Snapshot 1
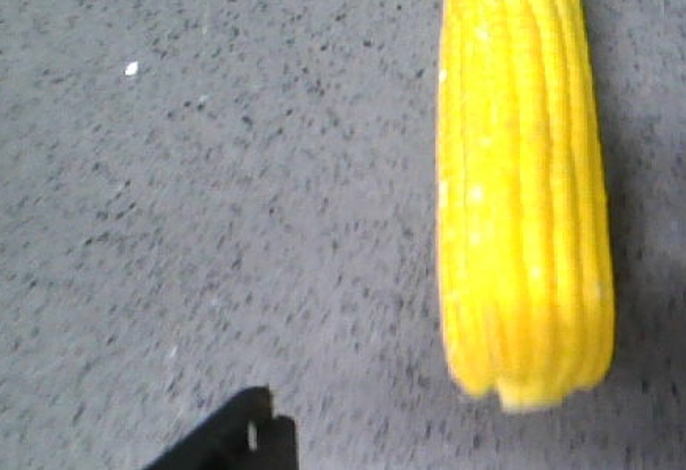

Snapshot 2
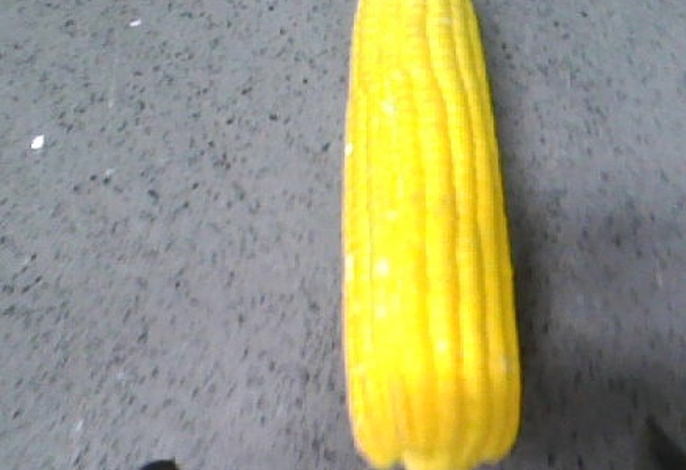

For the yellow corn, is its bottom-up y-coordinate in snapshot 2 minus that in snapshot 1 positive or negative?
negative

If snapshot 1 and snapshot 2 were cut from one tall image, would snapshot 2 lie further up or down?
up

